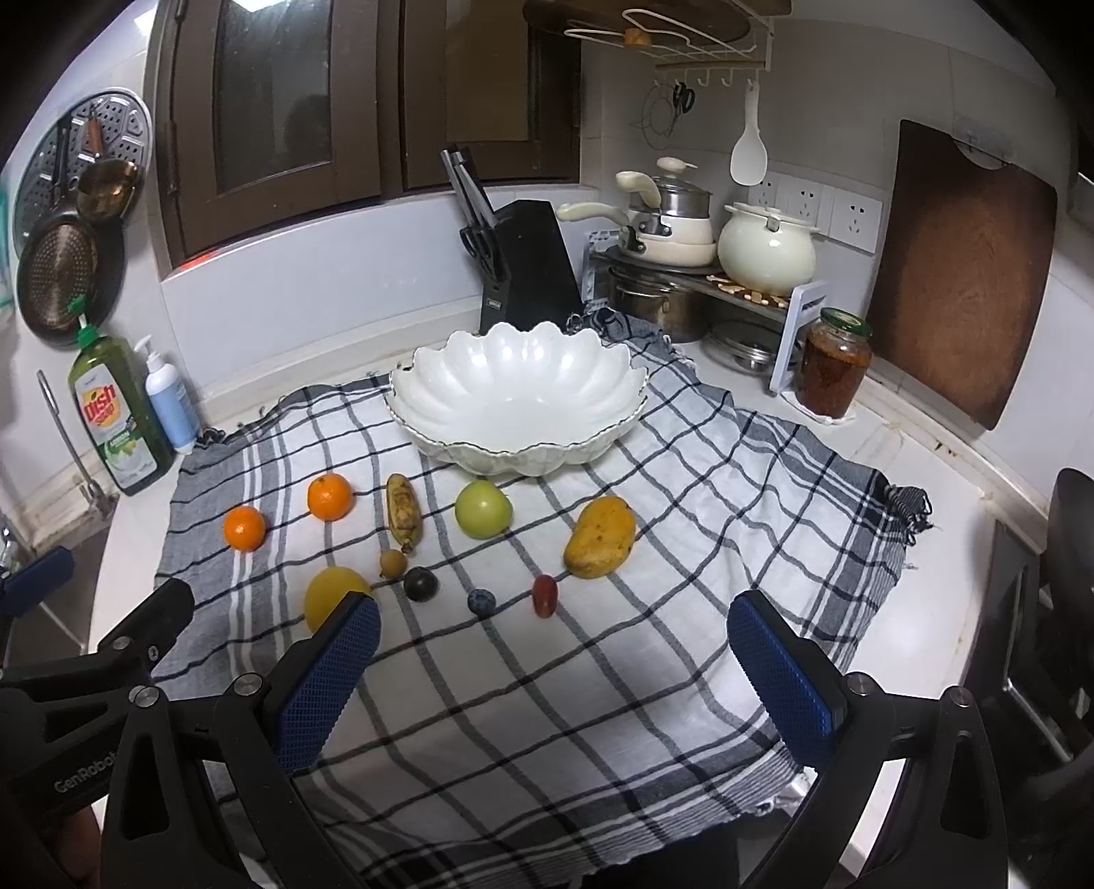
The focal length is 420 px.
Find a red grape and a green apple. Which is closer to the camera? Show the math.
Red grape: pixel (545, 593), depth ≈ 30.3 cm
Green apple: pixel (484, 508), depth ≈ 33.7 cm
Compare the depths: 30.3 < 33.7
Closer to the camera: red grape
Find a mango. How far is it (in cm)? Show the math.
Location: (600, 537)
Edges: (575, 525), (630, 551)
Size in the image = sqrt((630 - 575)^2 + (551 - 525)^2) = 61 px
True size ≈ 4.8 cm
Distance from the camera = focal length * true size / size in the image = 420 * 4.8 / 61 = 33.0 cm
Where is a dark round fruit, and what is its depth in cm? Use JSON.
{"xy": [419, 583], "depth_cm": 30.0}
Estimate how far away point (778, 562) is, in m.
0.335
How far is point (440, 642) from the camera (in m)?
0.283
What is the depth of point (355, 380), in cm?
58.8
